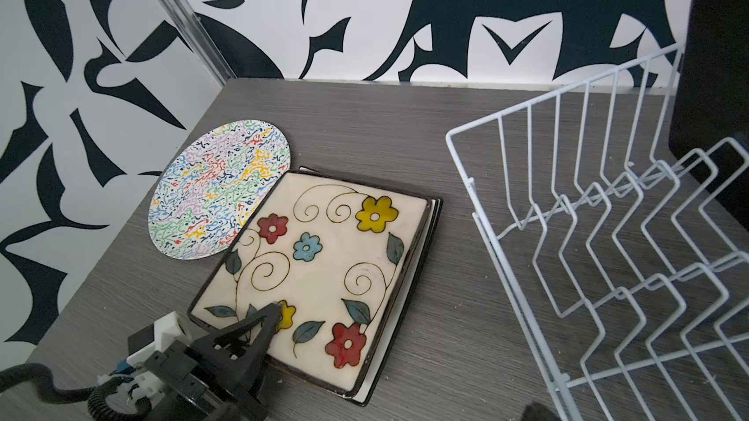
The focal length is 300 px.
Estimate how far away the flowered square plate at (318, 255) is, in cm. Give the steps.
Physical size ≈ 20.6 cm
Edge pixels: (270, 357), (354, 183)
Size in pixels = √((354 - 270)² + (357 - 183)²) = 193 px
Depth = focal length × physical size / size in pixels = 300 × 20.6 / 193 = 32.0 cm
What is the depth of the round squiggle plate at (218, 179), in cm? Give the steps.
Physical size ≈ 25.4 cm
Edge pixels: (162, 252), (263, 121)
Size in pixels = √((263 - 162)² + (252 - 121)²) = 165 px
Depth = focal length × physical size / size in pixels = 300 × 25.4 / 165 = 46.2 cm
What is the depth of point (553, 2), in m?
0.360
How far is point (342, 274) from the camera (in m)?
0.322
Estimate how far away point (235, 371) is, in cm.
24.4
